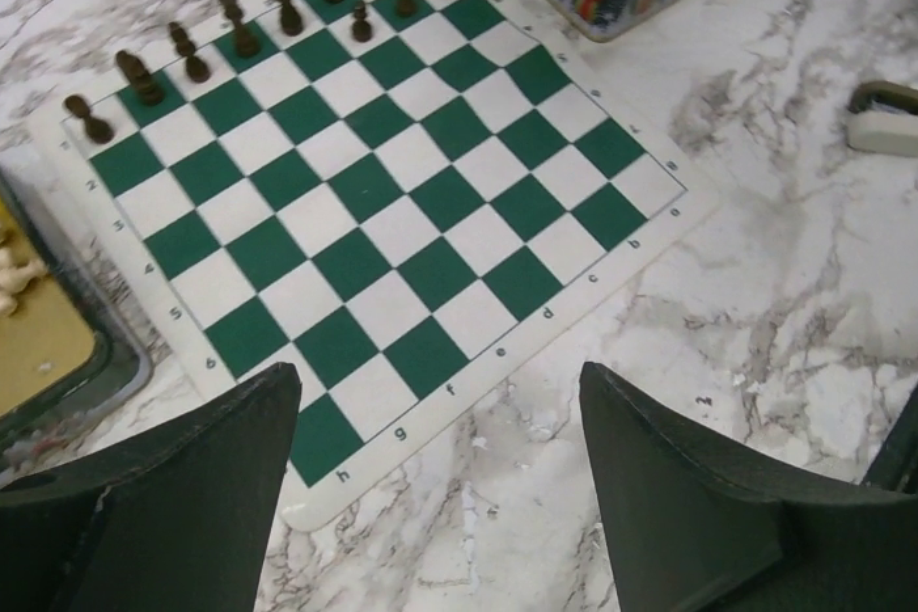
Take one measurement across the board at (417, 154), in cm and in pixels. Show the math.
Physical span ≈ 33.2 cm
Edges: (160, 330), (571, 50)
Span in pixels = sqrt((571 - 160)^2 + (330 - 50)^2) = 497 px
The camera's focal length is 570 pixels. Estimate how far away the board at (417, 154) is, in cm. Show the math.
Distance from the camera = focal length * physical span / span in pixels = 570 * 33.2 / 497 = 38.1 cm
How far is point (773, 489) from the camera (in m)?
0.068
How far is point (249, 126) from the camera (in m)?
0.378
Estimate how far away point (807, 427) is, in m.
0.325
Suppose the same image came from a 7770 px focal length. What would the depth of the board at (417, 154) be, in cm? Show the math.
Distance from the camera = focal length * physical span / span in pixels = 7770 * 33.2 / 497 = 519.0 cm
